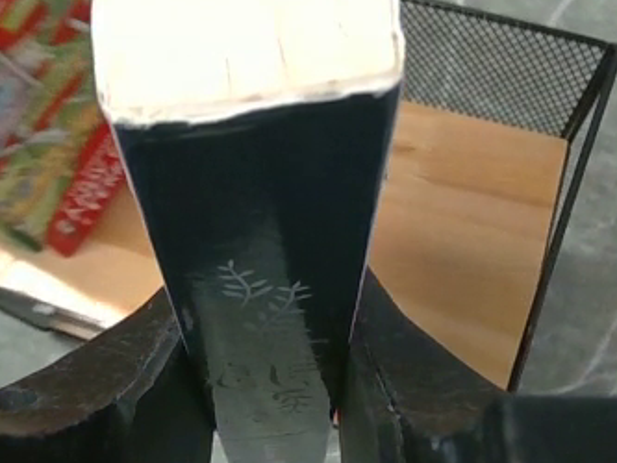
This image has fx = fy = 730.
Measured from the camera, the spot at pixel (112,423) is 2.6 in away.
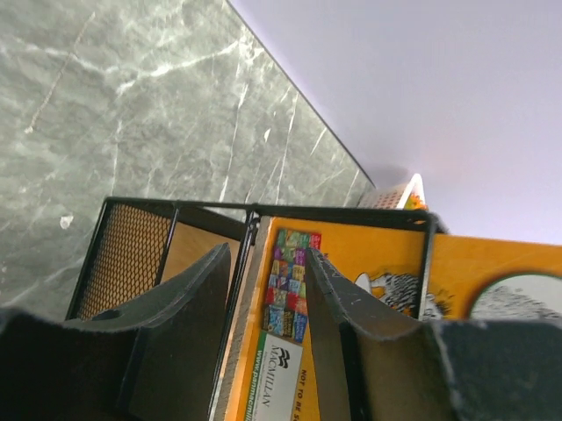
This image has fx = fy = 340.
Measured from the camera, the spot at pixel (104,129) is 10.7 in away.
